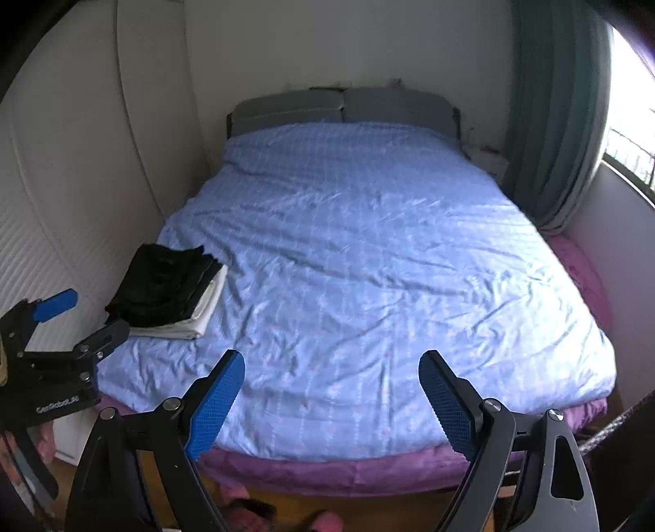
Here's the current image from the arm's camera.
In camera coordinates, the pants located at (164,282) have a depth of 24 inches.
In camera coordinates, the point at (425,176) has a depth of 43 inches.
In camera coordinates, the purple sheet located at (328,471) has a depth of 17 inches.
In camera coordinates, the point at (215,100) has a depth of 67 inches.
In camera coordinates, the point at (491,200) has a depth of 38 inches.
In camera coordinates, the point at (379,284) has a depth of 26 inches.
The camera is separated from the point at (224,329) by 24 inches.
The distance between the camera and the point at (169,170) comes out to 63 inches.
